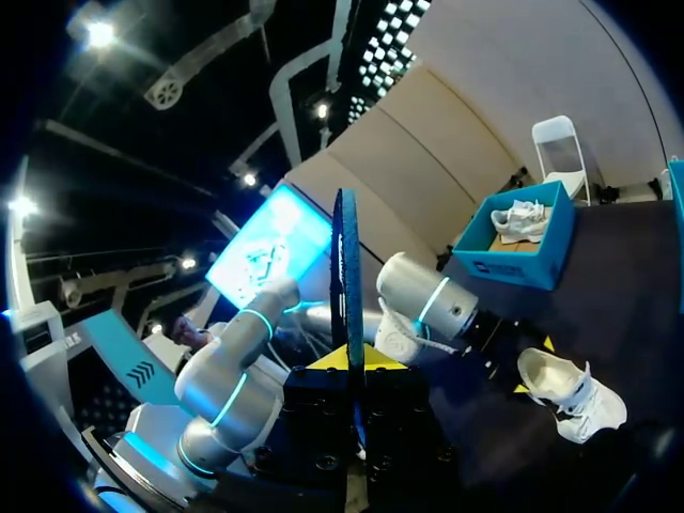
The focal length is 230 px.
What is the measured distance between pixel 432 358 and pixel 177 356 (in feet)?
9.192

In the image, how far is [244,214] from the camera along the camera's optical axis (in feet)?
15.850

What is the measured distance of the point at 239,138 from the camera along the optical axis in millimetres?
3699

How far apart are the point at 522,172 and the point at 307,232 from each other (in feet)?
8.741

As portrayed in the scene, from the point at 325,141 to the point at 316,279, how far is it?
4.184m

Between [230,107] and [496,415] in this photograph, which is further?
[230,107]

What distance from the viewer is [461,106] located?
1.956m

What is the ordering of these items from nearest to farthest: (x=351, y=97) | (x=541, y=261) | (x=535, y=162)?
1. (x=541, y=261)
2. (x=535, y=162)
3. (x=351, y=97)

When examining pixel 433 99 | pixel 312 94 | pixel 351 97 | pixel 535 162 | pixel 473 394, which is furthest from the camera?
pixel 351 97

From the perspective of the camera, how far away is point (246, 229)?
1.661m

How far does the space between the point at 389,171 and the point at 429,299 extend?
2.194 metres

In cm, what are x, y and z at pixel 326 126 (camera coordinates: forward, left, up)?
(465.6, 73.8, 325.7)

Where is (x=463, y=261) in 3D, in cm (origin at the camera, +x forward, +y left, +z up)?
(73.4, -37.4, 0.5)

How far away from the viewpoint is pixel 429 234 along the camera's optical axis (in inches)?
97.22

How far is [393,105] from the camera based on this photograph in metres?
2.094

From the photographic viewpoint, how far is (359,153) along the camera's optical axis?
2.230 m

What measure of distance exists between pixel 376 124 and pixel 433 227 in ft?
4.400

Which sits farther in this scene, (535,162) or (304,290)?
(304,290)

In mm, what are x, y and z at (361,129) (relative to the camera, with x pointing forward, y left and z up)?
(2180, -48, 1466)

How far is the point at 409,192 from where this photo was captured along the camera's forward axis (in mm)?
2349

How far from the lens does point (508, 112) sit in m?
1.126

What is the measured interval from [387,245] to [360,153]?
1.049m

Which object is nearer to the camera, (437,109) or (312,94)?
(437,109)
